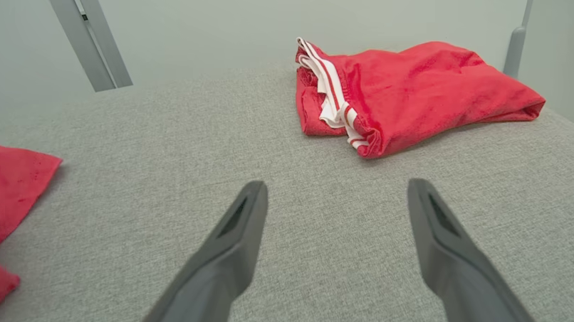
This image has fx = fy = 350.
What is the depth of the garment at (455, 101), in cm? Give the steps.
Actual size ~ 23.1 cm
Endpoints: (296, 96), (543, 104)
Size in the image = sqrt((543 - 296)**2 + (104 - 96)**2) = 247 px
Depth = focal length * actual size / size in the image = 350 * 23.1 / 247 = 32.7 cm
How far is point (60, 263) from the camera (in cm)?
21.5
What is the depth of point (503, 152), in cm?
28.7
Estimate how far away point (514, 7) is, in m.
0.888
